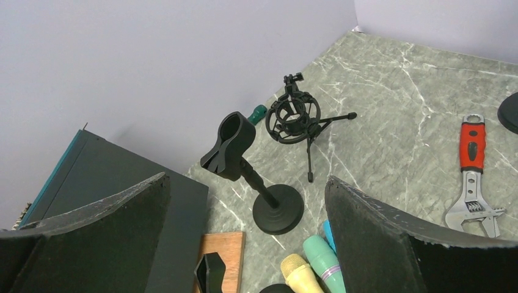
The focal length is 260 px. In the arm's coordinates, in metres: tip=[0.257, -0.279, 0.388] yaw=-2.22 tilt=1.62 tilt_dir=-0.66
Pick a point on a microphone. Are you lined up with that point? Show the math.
Microphone: at (295, 268)
Where the gripper would land, going straight down: below the picture
Offset right in the picture: about -0.058 m
Offset up in the picture: about 0.053 m
Picture right, in the arm's axes = (cos(yaw), sin(yaw)) = (cos(-2.22), sin(-2.22)) = (-0.605, -0.797)
Picture up, in the arm's axes = (-sin(yaw), cos(yaw)) = (0.797, -0.605)
Move = offset right * picture right + offset up * picture up = -0.058 * (-0.605, -0.797) + 0.053 * (0.797, -0.605) = (0.077, 0.014) m
New position = tip + move = (0.257, -0.279) + (0.077, 0.014) = (0.334, -0.265) m
Distance to move = sqrt(0.077^2 + 0.014^2) = 0.078 m
Lined up (within 0.02 m)? 0.078 >= 0.02, so no
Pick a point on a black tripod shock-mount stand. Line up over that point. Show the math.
Black tripod shock-mount stand: at (295, 126)
Where the gripper would land, going straight down: below the picture
Offset right in the picture: about -0.005 m
Offset up in the picture: about 0.231 m
Picture right, in the arm's axes = (cos(yaw), sin(yaw)) = (cos(-2.22), sin(-2.22)) = (-0.605, -0.797)
Picture up, in the arm's axes = (-sin(yaw), cos(yaw)) = (0.797, -0.605)
Move = offset right * picture right + offset up * picture up = -0.005 * (-0.605, -0.797) + 0.231 * (0.797, -0.605) = (0.187, -0.136) m
New position = tip + move = (0.257, -0.279) + (0.187, -0.136) = (0.444, -0.415) m
Distance to move = sqrt(0.187^2 + (-0.136)^2) = 0.231 m
Lined up before moving (within 0.02 m)? 0.231 >= 0.02, so no
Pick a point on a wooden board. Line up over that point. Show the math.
Wooden board: at (225, 243)
Where the gripper would land, going straight down: below the picture
Offset right in the picture: about -0.210 m
Offset up in the picture: about 0.128 m
Picture right, in the arm's axes = (cos(yaw), sin(yaw)) = (cos(-2.22), sin(-2.22)) = (-0.605, -0.797)
Picture up, in the arm's axes = (-sin(yaw), cos(yaw)) = (0.797, -0.605)
Move = offset right * picture right + offset up * picture up = -0.210 * (-0.605, -0.797) + 0.128 * (0.797, -0.605) = (0.229, 0.090) m
New position = tip + move = (0.257, -0.279) + (0.229, 0.090) = (0.486, -0.189) m
Distance to move = sqrt(0.229^2 + 0.090^2) = 0.246 m
Lined up before moving (within 0.02 m)? 0.246 >= 0.02, so no
